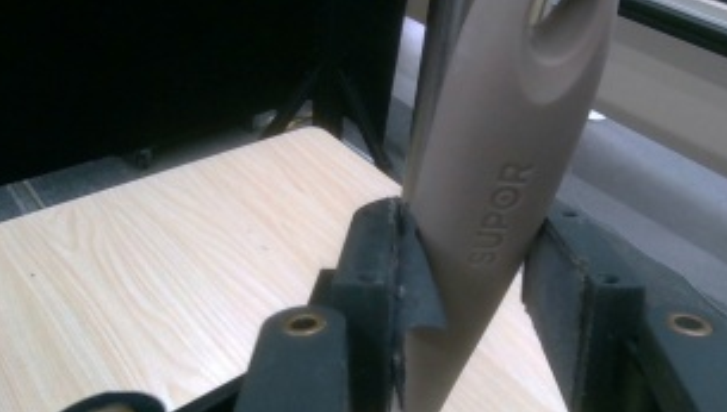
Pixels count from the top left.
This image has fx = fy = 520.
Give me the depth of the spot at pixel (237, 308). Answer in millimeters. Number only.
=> 512
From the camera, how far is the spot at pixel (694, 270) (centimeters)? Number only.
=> 154
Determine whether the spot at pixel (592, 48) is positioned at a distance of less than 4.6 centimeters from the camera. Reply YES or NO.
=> NO
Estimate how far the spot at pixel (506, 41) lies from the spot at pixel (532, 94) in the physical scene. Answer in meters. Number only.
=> 0.01
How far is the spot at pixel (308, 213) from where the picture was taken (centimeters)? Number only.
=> 63
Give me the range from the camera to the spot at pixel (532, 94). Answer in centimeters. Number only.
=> 7
